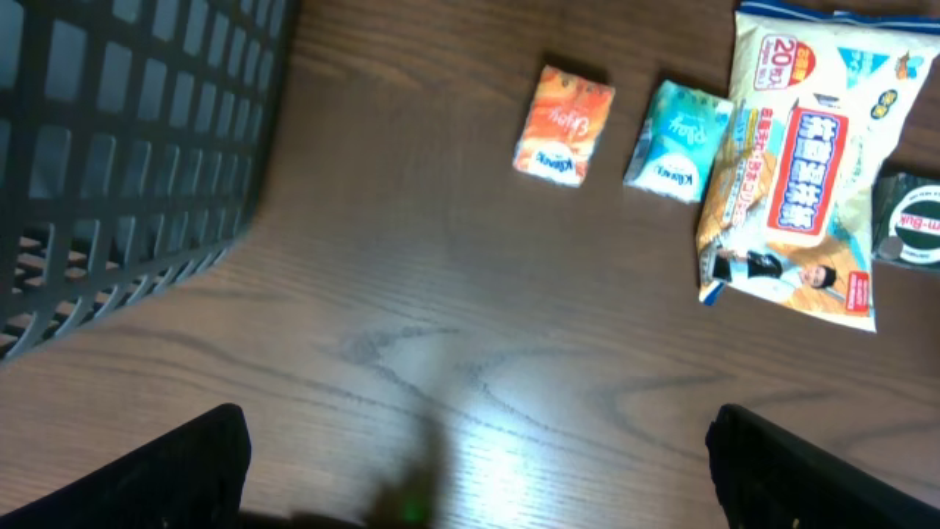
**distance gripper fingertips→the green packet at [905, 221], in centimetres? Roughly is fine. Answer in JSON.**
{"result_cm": 40}

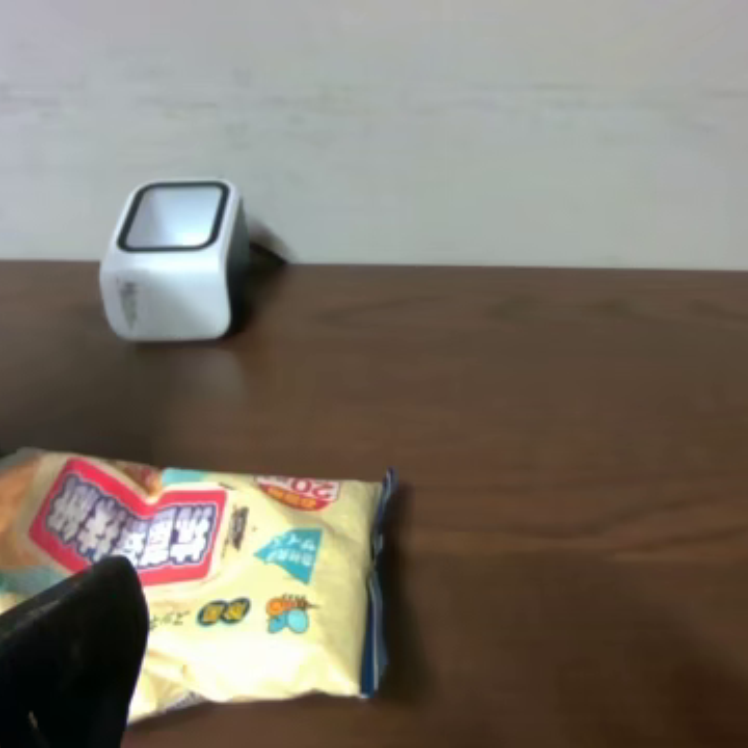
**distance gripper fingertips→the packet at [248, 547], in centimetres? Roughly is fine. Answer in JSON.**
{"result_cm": 19}

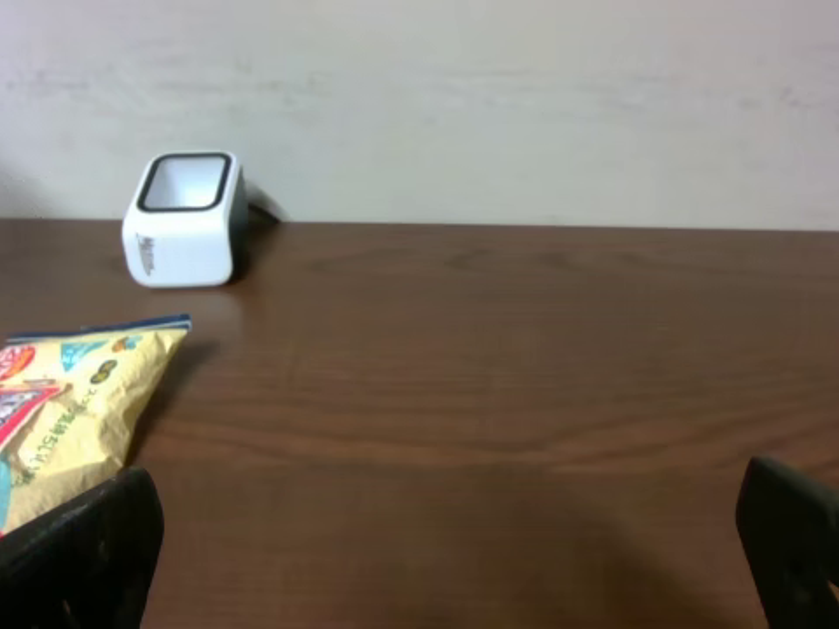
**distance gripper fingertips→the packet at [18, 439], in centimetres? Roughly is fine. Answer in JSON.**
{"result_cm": 29}

